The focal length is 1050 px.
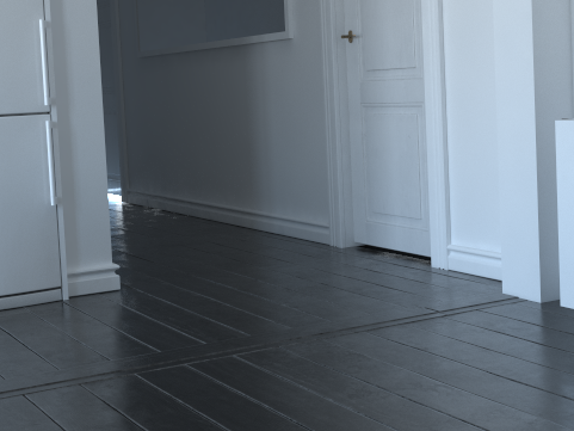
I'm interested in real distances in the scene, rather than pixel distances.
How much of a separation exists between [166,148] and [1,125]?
336 centimetres

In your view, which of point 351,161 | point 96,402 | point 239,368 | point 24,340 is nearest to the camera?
point 96,402

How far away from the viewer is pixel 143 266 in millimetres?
5371

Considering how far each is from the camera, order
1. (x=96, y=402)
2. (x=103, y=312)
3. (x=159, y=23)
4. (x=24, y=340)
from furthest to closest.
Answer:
(x=159, y=23), (x=103, y=312), (x=24, y=340), (x=96, y=402)

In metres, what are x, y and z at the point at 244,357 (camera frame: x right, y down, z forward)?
(-0.14, 0.47, 3.49)

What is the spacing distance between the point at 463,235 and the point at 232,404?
2.07 meters

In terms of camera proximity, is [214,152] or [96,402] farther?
[214,152]

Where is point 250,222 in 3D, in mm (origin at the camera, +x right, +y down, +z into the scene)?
(-231, 43, 6598)

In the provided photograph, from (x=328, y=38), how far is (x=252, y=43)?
3.09 ft

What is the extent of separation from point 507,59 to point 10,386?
7.26 feet

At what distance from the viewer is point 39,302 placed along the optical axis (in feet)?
14.9

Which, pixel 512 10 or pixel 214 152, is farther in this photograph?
pixel 214 152

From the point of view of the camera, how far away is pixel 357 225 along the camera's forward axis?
564 cm

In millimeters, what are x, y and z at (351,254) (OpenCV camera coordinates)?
(333, 201, 5431)

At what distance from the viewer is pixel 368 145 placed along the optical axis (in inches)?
216

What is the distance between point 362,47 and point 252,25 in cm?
109

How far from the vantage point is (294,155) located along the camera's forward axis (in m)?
6.06

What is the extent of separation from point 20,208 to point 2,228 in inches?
4.4

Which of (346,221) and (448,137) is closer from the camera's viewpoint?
(448,137)

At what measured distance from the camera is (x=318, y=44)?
18.7ft

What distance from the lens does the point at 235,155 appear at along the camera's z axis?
6.74m

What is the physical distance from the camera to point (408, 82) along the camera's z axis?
5.10 m

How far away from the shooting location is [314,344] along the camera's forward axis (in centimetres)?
361
